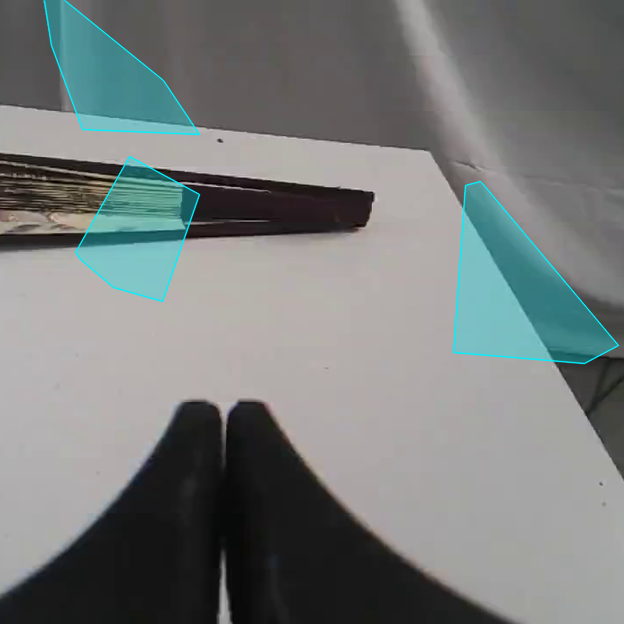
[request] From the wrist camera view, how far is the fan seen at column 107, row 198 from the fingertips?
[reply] 16.5 in
